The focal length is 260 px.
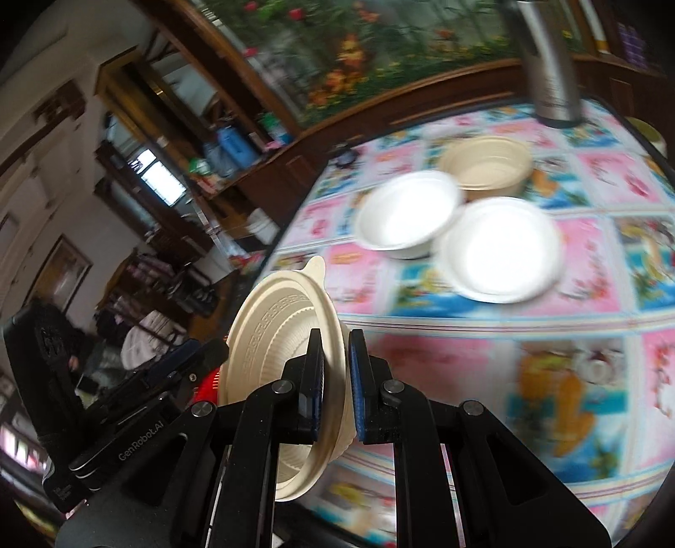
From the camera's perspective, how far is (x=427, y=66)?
892 millimetres

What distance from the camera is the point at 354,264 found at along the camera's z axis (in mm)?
387

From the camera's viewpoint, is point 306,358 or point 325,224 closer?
point 306,358

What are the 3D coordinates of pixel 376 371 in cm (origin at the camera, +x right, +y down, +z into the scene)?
(1.6, 3.5, 9.1)

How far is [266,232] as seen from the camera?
6.950 ft

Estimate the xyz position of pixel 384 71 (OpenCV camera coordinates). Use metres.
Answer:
(0.255, -1.046, 1.008)

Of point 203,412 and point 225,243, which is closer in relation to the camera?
point 203,412

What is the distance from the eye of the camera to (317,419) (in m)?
0.072

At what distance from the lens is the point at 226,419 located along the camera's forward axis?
0.225 feet

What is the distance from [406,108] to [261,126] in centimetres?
93.5

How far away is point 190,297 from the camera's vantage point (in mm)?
1110

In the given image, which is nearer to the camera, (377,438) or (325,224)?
(377,438)

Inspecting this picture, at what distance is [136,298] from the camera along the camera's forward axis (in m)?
1.055

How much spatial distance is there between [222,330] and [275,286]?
378 mm

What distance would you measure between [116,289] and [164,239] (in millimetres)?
3027

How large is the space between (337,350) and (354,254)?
0.301m

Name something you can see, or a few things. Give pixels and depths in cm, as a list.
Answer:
- beige ribbed plate (274, 321): 19.4 cm

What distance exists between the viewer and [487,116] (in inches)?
16.95
